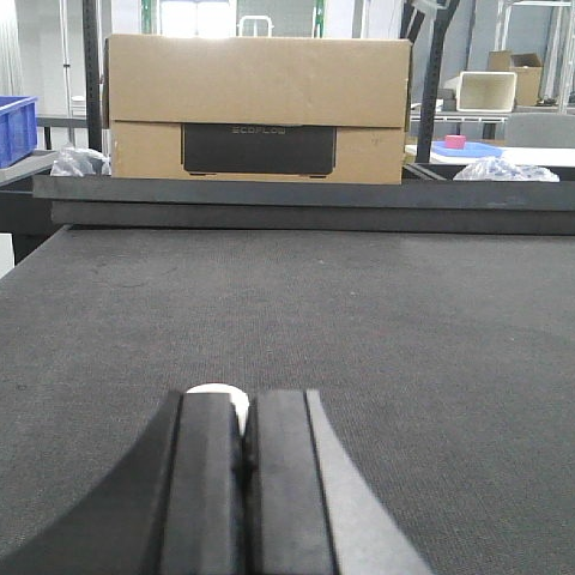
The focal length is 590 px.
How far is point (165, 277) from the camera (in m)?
0.720
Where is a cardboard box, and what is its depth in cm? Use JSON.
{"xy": [267, 89], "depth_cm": 89.2}
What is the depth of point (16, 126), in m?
1.576
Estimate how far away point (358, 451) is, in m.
0.392
